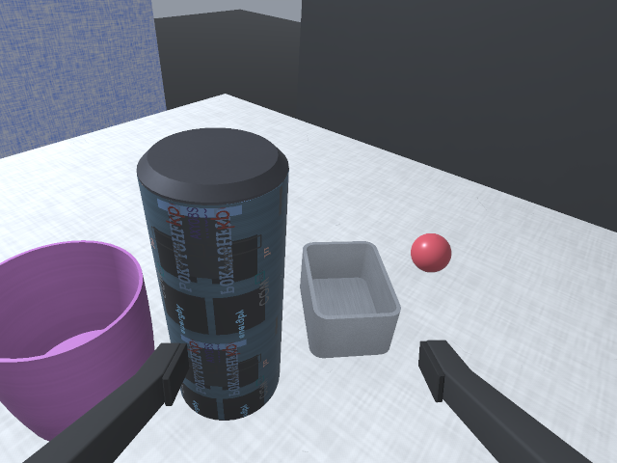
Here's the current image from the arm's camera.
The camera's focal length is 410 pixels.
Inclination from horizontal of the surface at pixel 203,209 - 89 degrees
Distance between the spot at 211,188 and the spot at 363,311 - 16.8 cm
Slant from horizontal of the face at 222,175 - 0 degrees
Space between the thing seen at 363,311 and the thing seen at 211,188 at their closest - 2.1 cm
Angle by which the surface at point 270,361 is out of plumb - 0 degrees
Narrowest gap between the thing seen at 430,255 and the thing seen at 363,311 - 3.6 cm
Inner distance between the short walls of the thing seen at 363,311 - 6.2 cm
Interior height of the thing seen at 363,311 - 3.1 cm
